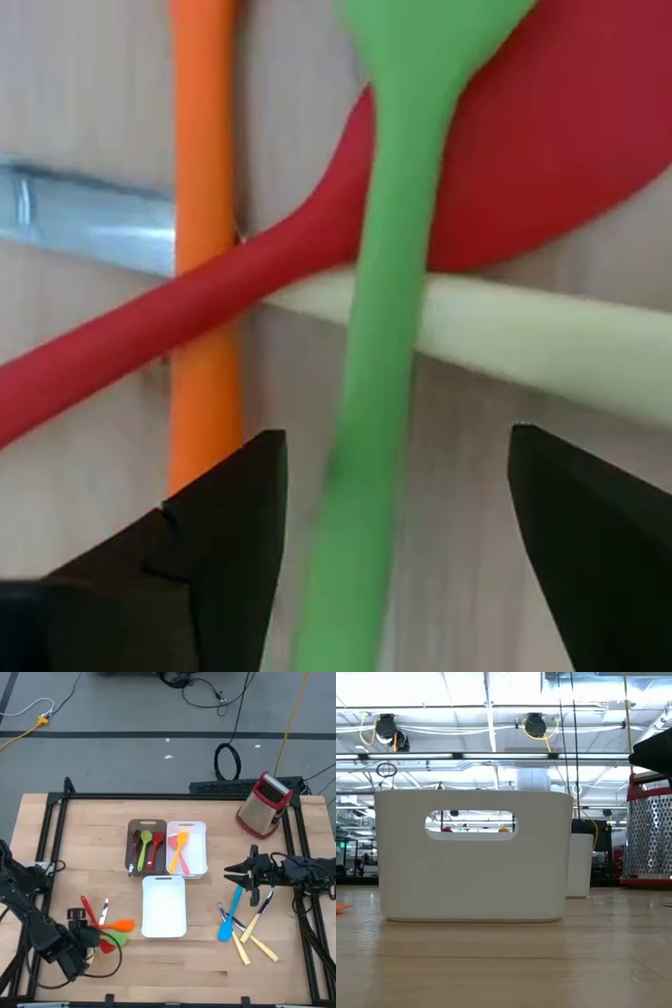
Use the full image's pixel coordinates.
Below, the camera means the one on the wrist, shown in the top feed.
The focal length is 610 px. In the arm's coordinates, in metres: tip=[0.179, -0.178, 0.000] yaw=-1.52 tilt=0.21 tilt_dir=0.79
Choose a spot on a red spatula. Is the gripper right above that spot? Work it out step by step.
Red spatula: at (484, 168)
Spot straight below the gripper: (392, 447)
Offset right in the image: about 0.015 m
Offset up in the image: about 0.049 m
Image right, in the arm's axes = (cos(yaw), sin(yaw)) = (cos(-1.52), sin(-1.52)) = (0.051, -0.999)
Image up, in the arm's axes = (-sin(yaw), cos(yaw)) = (0.999, 0.051)
Move = offset right * image right + offset up * image up = 0.015 * (0.051, -0.999) + 0.049 * (0.999, 0.051) = (0.050, -0.012) m
Target = tip + move = (0.179, -0.178) + (0.050, -0.012) = (0.229, -0.190) m
Length of the move = sqrt(0.050^2 + (-0.012)^2) = 0.051 m
Lined up (within 0.02 m)? 0.051 >= 0.02, so no
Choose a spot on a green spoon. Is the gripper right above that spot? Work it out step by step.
Green spoon: at (377, 320)
Spot straight below the gripper: (392, 447)
Offset right in the image: about -0.003 m
Offset up in the image: about 0.024 m
Image right, in the arm's axes = (cos(yaw), sin(yaw)) = (cos(-1.52), sin(-1.52)) = (0.051, -0.999)
Image up, in the arm's axes = (-sin(yaw), cos(yaw)) = (0.999, 0.051)
Move = offset right * image right + offset up * image up = -0.003 * (0.051, -0.999) + 0.024 * (0.999, 0.051) = (0.024, 0.004) m
Target = tip + move = (0.179, -0.178) + (0.024, 0.004) = (0.203, -0.174) m
Length of the move = sqrt(0.024^2 + 0.004^2) = 0.024 m
Lined up (within 0.02 m)? 0.024 >= 0.02, so no
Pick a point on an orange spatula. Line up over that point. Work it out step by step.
Orange spatula: at (206, 389)
Spot straight below the gripper: (392, 447)
Offset right in the image: about -0.036 m
Offset up in the image: about 0.010 m
Image right, in the arm's axes = (cos(yaw), sin(yaw)) = (cos(-1.52), sin(-1.52)) = (0.051, -0.999)
Image up, in the arm's axes = (-sin(yaw), cos(yaw)) = (0.999, 0.051)
Move = offset right * image right + offset up * image up = -0.036 * (0.051, -0.999) + 0.010 * (0.999, 0.051) = (0.008, 0.036) m
Target = tip + move = (0.179, -0.178) + (0.008, 0.036) = (0.187, -0.142) m
Length of the move = sqrt(0.008^2 + 0.036^2) = 0.037 m
Lined up already (within 0.02 m)? 0.037 >= 0.02, so no
